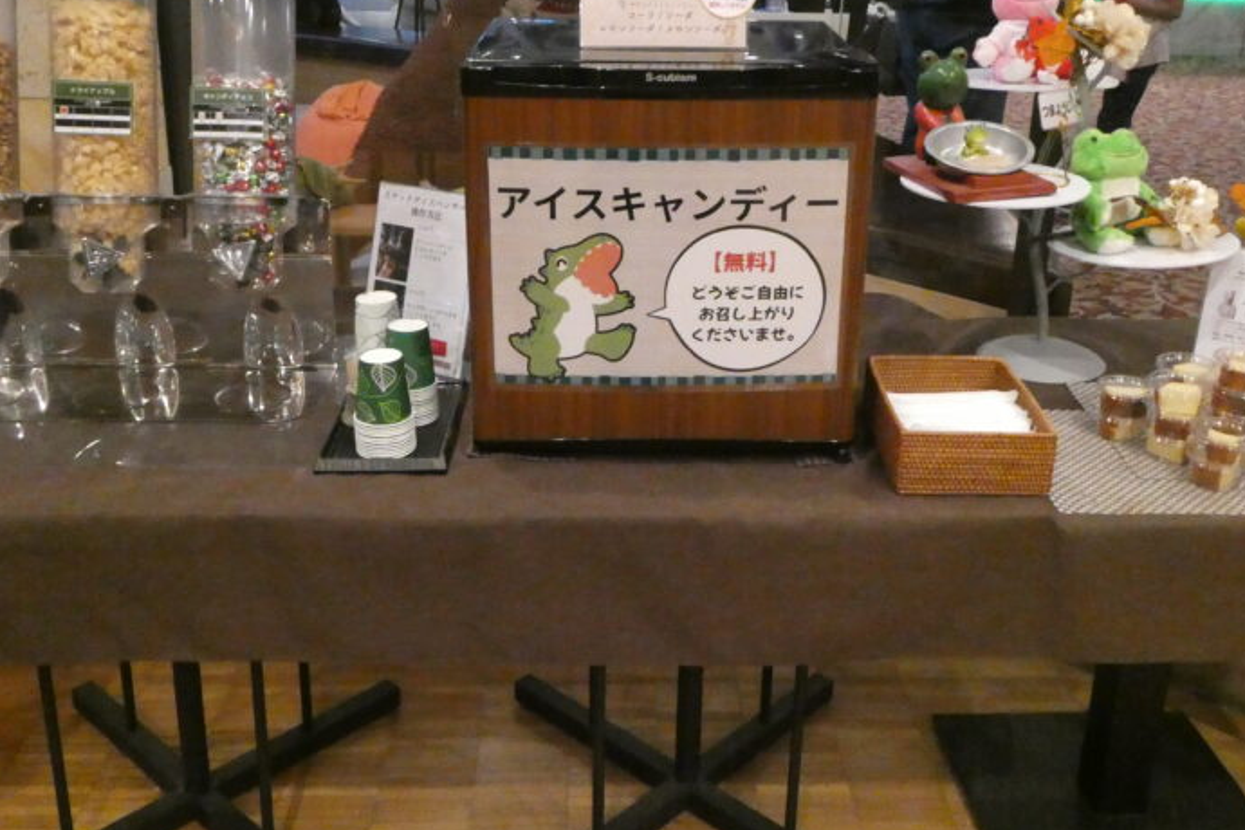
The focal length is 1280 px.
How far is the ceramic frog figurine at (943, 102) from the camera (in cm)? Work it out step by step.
Edge pixels: (933, 53), (920, 155)
Physical size ≈ 14.6 cm
Size in pixels = √((933 − 920)² + (155 − 53)²) = 103 px
Distance from the camera = focal length × physical size / size in pixels = 1280 × 14.6 / 103 = 181.4 cm
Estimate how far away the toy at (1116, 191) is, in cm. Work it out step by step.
Edge pixels: (1111, 132), (1110, 252)
Physical size ≈ 16.5 cm
Size in pixels = √((1111 − 1110)² + (252 − 132)²) = 120 px
Distance from the camera = focal length × physical size / size in pixels = 1280 × 16.5 / 120 = 176.0 cm
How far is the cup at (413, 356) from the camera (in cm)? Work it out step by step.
Edge pixels: (404, 318), (415, 389)
Physical size ≈ 9.4 cm
Size in pixels = √((415 − 404)² + (389 − 318)²) = 72 px
Distance from the camera = focal length × physical size / size in pixels = 1280 × 9.4 / 72 = 167.1 cm
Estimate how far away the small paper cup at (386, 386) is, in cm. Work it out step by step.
Edge pixels: (382, 347), (382, 425)
Physical size ≈ 9.6 cm
Size in pixels = 425 − 347 = 78 px
Distance from the camera = focal length × physical size / size in pixels = 1280 × 9.6 / 78 = 157.5 cm
